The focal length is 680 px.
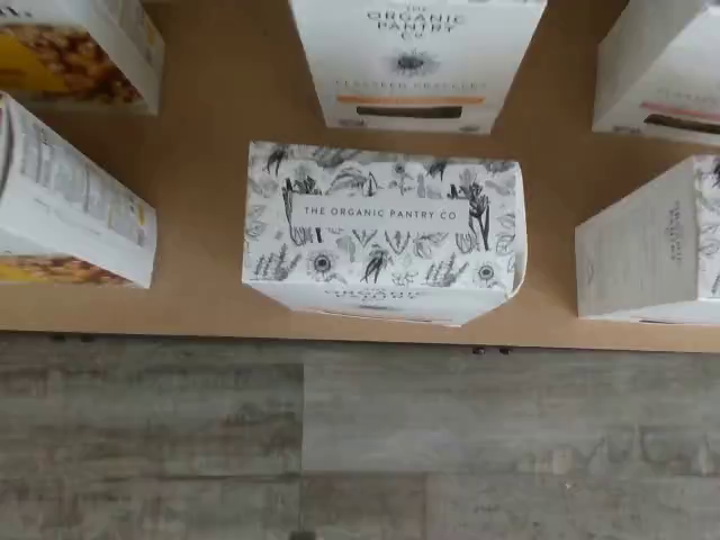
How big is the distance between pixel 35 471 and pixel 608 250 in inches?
17.93

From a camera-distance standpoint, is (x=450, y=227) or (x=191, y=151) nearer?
(x=450, y=227)

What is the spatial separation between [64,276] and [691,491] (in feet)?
1.55

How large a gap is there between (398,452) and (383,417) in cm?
2.9

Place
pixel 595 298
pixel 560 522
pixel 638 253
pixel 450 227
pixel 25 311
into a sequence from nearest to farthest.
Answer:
1. pixel 450 227
2. pixel 638 253
3. pixel 595 298
4. pixel 25 311
5. pixel 560 522

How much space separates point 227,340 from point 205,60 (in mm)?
215

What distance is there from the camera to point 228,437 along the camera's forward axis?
53.6 cm

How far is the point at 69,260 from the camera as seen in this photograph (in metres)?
0.36

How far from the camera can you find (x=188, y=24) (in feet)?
1.67

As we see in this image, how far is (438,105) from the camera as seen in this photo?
0.44 metres

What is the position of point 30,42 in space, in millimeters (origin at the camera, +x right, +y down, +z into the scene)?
(-191, -136, 385)

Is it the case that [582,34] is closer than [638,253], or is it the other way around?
[638,253]

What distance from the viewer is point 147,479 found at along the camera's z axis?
0.53 meters

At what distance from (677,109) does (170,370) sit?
16.21 inches

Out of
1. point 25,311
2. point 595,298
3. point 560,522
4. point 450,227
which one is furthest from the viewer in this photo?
point 560,522

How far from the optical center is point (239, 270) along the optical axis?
1.577 ft

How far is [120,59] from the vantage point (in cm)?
42.2

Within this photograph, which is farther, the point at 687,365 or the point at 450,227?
the point at 687,365

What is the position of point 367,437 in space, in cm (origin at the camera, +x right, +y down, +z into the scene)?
(-0.2, 12.2, 53.5)

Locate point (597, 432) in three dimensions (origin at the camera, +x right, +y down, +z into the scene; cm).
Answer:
(17.8, 11.7, 53.2)

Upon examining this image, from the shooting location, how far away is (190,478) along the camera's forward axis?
532 mm

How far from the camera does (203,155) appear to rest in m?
0.49

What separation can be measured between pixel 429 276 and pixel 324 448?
281 millimetres
